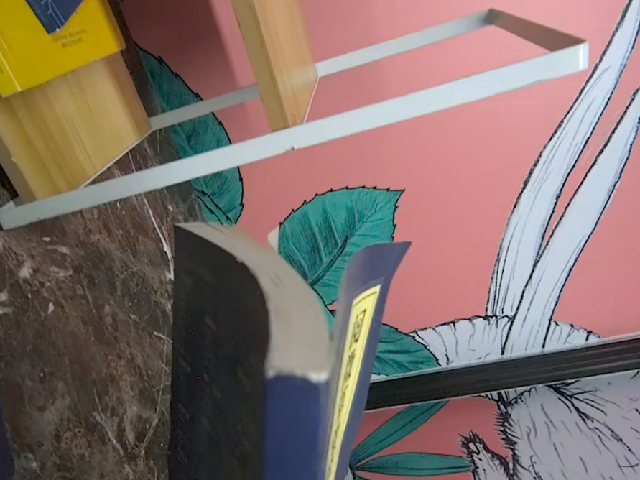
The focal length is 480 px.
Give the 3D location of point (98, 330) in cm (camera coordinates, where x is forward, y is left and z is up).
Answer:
(38.4, 18.4, -7.1)

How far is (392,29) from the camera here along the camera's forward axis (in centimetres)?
58.4

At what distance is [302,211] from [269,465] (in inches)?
24.38

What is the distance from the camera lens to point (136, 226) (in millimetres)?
480

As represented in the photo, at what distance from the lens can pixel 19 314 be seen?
0.311 metres

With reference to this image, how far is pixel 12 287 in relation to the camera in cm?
31.0

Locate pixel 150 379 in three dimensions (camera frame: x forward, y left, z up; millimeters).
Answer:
(439, 162, -125)

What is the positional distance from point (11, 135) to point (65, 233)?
0.098 meters

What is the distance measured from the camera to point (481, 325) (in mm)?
730

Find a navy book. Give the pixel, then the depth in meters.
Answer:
(295,447), 0.057 meters

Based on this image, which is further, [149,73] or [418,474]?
[418,474]

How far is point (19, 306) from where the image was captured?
1.026 feet

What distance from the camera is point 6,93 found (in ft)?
0.895

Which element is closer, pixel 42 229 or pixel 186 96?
pixel 42 229

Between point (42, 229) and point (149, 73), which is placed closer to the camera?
point (42, 229)

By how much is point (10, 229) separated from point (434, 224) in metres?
0.510

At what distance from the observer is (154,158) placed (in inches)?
21.83

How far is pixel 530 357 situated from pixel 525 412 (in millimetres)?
82
